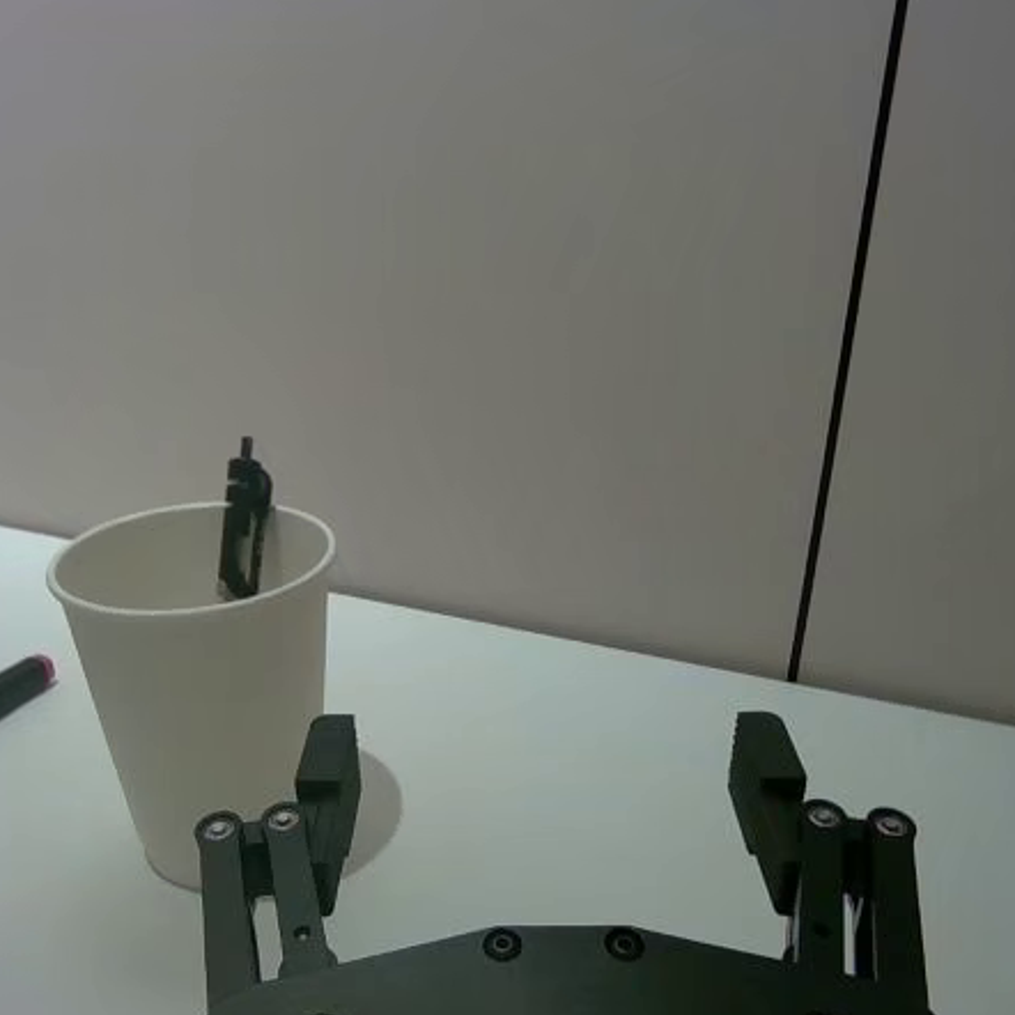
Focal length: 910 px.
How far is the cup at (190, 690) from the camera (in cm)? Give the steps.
Physical span ≈ 7.1 cm
Endpoints: (102, 723), (325, 642)
Apparent span = √((325 − 102)² + (723 − 642)²) = 237 px
Distance = focal length × physical span / apparent span = 910 × 7.1 / 237 = 27.3 cm
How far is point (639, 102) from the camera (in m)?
0.367
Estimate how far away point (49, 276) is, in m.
0.514
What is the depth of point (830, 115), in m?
0.344
